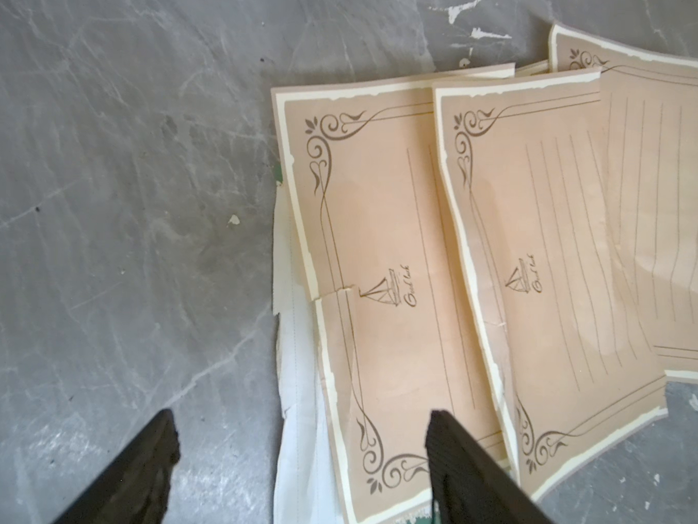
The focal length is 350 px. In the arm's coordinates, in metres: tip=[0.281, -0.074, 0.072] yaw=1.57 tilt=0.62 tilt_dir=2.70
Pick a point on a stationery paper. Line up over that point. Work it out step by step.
Stationery paper: at (400, 354)
Where the gripper would land: (257, 366)
Error right in the image ≈ 0.065 m
Error up in the image ≈ 0.003 m
Image right, in the arm's axes = (cos(yaw), sin(yaw)) = (cos(1.57), sin(1.57)) = (0.001, 1.000)
Image up, in the arm's axes = (-sin(yaw), cos(yaw)) = (-1.000, 0.001)
Move = error right * image right + error up * image up = 0.065 * (0.001, 1.000) + 0.003 * (-1.000, 0.001) = (-0.003, 0.065) m
Goal = tip + move = (0.281, -0.074) + (-0.003, 0.065) = (0.278, -0.009) m
Length of the move = sqrt((-0.003)^2 + 0.065^2) = 0.065 m
Lined up before the move (within 0.02 m)? 0.065 >= 0.02, so no
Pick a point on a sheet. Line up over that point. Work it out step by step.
Sheet: at (575, 371)
Where the gripper would land: (257, 366)
Error right in the image ≈ 0.164 m
Error up in the image ≈ -0.011 m
Image right, in the arm's axes = (cos(yaw), sin(yaw)) = (cos(1.57), sin(1.57)) = (0.001, 1.000)
Image up, in the arm's axes = (-sin(yaw), cos(yaw)) = (-1.000, 0.001)
Move = error right * image right + error up * image up = 0.164 * (0.001, 1.000) + (-0.011) * (-1.000, 0.001) = (0.011, 0.164) m
Goal = tip + move = (0.281, -0.074) + (0.011, 0.164) = (0.292, 0.090) m
Length of the move = sqrt(0.011^2 + 0.164^2) = 0.164 m
Lined up before the move (within 0.02 m)? 0.164 >= 0.02, so no
